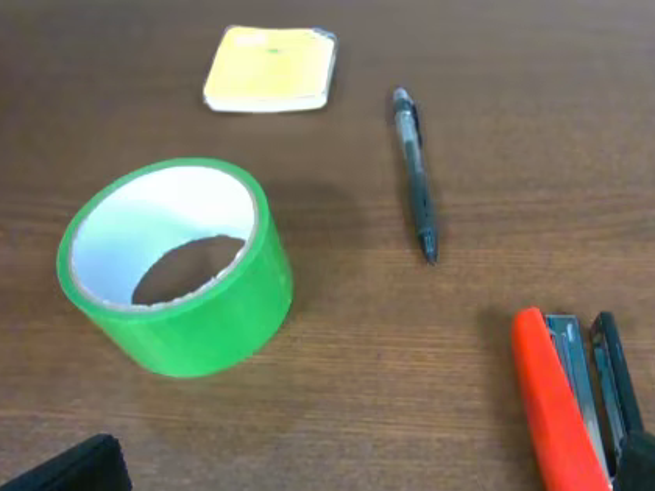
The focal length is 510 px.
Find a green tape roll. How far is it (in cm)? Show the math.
Pixel: (187, 200)
Edge pixels: (138, 171), (209, 372)
Apparent size = sqrt((209 - 138)^2 + (372 - 171)^2) = 213 px
Physical size: about 9.7 cm
Depth = focal length * physical size / apparent size = 510 * 9.7 / 213 = 23.2 cm
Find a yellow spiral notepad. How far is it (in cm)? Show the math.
Pixel: (272, 67)
Edge pixels: (211, 68), (331, 71)
Apparent size = sqrt((331 - 211)^2 + (71 - 68)^2) = 120 px
Physical size: about 8.6 cm
Depth = focal length * physical size / apparent size = 510 * 8.6 / 120 = 36.5 cm
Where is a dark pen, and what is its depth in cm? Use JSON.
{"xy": [406, 116], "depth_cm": 30.9}
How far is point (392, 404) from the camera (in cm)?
21.3
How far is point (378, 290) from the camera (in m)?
0.246
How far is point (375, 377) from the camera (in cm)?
22.0
